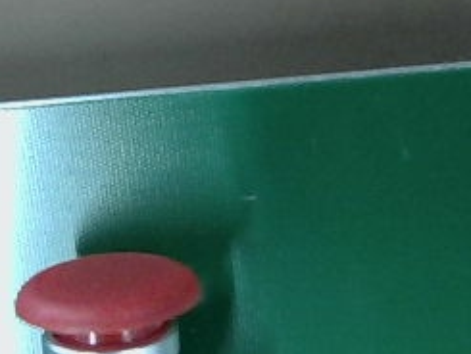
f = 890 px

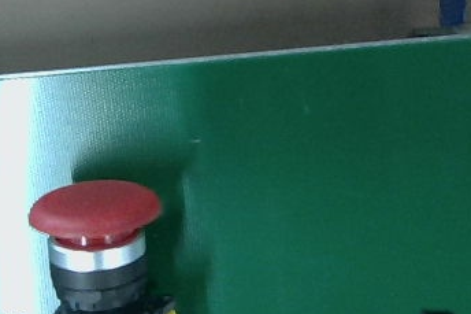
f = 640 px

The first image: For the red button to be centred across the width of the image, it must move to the right.
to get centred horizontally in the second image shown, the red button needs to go right.
